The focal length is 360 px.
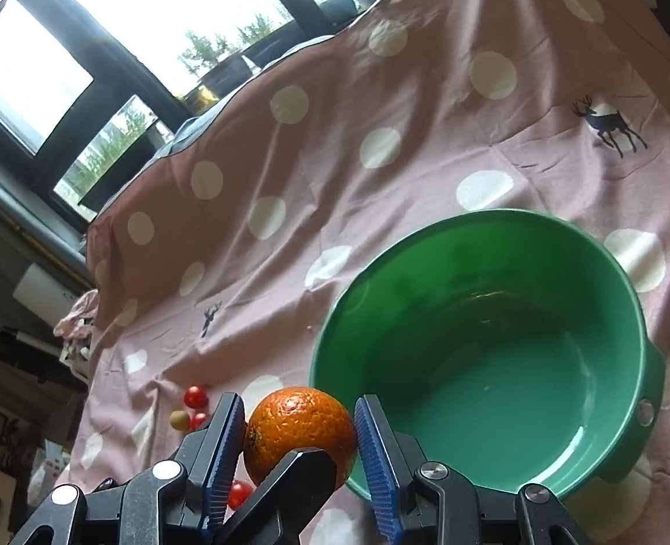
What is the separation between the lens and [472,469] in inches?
7.65

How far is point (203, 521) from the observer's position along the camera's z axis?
5.8 centimetres

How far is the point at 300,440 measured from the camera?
0.10 m

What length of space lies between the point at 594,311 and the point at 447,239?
0.12 meters

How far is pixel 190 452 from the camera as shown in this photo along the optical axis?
3.08 inches

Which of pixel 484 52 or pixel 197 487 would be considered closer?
pixel 197 487

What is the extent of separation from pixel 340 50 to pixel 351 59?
3.3 cm

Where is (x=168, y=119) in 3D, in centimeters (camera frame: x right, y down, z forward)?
(-56.4, -55.4, 107.4)

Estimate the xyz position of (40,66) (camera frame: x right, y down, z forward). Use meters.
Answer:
(-1.088, -0.859, 0.849)

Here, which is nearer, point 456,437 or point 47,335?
point 456,437

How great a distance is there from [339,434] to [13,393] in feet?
7.89

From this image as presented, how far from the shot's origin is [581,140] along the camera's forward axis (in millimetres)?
324

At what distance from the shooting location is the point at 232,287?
51.6 centimetres

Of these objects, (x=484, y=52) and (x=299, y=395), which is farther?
(x=484, y=52)

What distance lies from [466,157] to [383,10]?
0.29m

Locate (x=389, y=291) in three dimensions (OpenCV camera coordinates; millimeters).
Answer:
(42, 15, 275)

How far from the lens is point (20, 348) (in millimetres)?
1000

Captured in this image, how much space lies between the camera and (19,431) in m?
1.42

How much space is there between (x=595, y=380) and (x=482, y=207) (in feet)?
0.70

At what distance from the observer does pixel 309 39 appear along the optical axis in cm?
100.1

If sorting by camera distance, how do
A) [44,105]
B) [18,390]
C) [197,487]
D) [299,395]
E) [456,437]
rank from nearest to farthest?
[197,487] < [299,395] < [456,437] < [44,105] < [18,390]

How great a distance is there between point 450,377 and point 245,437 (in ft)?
0.62

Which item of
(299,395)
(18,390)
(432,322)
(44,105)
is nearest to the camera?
(299,395)
